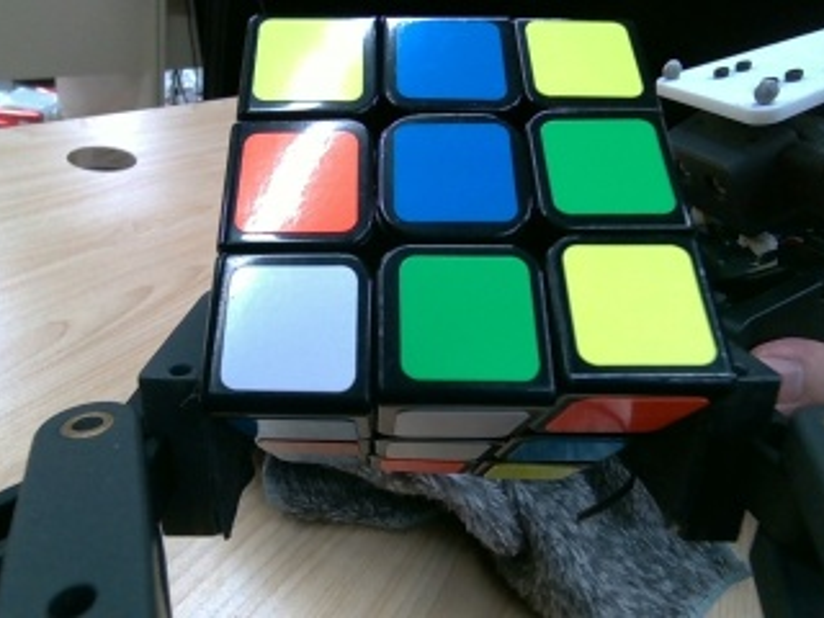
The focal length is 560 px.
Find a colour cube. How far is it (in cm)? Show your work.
Pixel: (464, 328)
Edges: (218, 245), (697, 250)
Size in the image = sqrt((697 - 218)^2 + (250 - 245)^2) = 479 px
Actual size: about 6.5 cm
Depth = focal length * actual size / size in the image = 560 * 6.5 / 479 = 7.6 cm
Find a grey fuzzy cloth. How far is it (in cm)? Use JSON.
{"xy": [601, 562], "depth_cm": 19.9}
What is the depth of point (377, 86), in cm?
8.6
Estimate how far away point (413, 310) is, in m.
0.073
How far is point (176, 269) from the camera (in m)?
0.330
